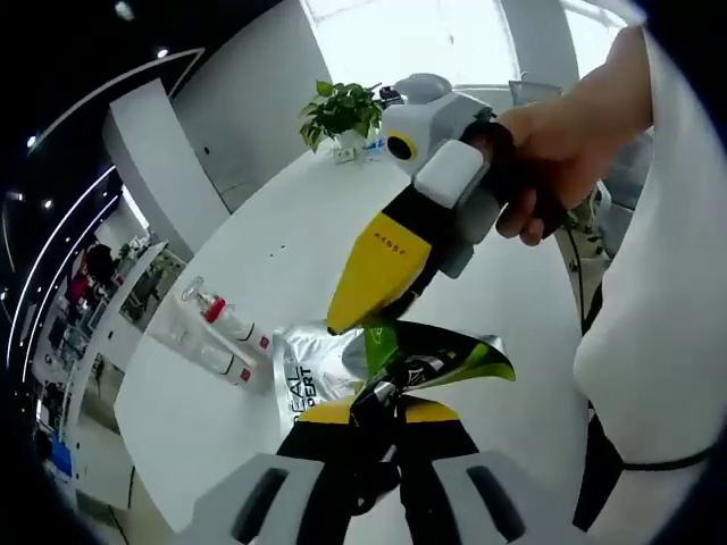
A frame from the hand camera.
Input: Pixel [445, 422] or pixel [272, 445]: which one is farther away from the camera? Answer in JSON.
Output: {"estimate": "pixel [272, 445]"}
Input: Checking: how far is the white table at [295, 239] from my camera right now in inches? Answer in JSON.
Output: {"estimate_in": 22.1}
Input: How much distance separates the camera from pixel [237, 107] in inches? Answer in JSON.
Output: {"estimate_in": 73.5}
